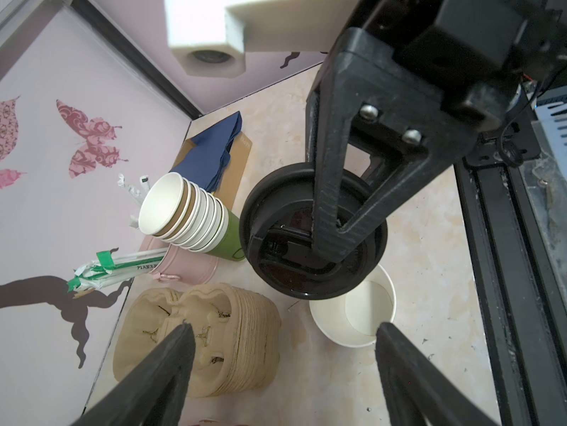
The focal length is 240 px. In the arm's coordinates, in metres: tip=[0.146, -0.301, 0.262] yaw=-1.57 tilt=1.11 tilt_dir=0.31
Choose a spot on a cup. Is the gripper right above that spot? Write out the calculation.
Cup: pixel (349, 315)
Where the gripper would land: (393, 354)
Error right in the image ≈ -0.045 m
Error up in the image ≈ 0.042 m
Image right, in the arm's axes = (cos(yaw), sin(yaw)) = (cos(-1.57), sin(-1.57)) = (0.001, -1.000)
Image up, in the arm's axes = (-sin(yaw), cos(yaw)) = (1.000, 0.001)
Move = error right × image right + error up × image up = -0.045 × (0.001, -1.000) + 0.042 × (1.000, 0.001) = (0.042, 0.045) m
Target = tip + move = (0.146, -0.301) + (0.042, 0.045) = (0.188, -0.256) m
Length of the move = √(0.042² + 0.045²) = 0.062 m
Lined up (within 0.02 m)? 0.062 ≥ 0.02, so no
